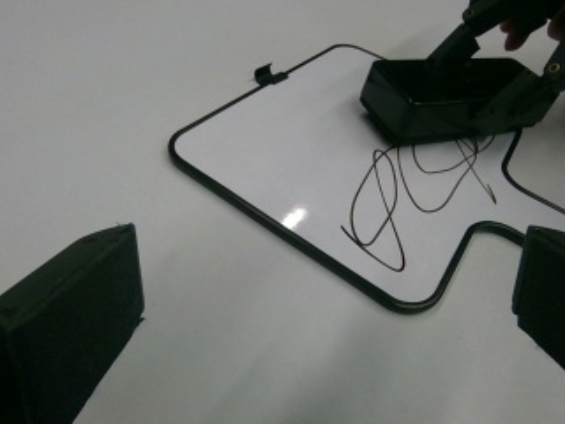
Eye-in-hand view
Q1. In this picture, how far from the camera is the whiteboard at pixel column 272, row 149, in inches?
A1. 8.6 in.

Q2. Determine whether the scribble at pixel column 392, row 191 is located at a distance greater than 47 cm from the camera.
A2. No.

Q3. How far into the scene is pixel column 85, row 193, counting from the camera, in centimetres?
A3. 18.7 cm.

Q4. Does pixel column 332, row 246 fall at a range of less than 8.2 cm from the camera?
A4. No.

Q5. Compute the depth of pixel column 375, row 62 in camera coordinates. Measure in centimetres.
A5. 23.6 cm.

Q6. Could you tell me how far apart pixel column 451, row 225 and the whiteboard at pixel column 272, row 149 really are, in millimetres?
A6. 105 mm.

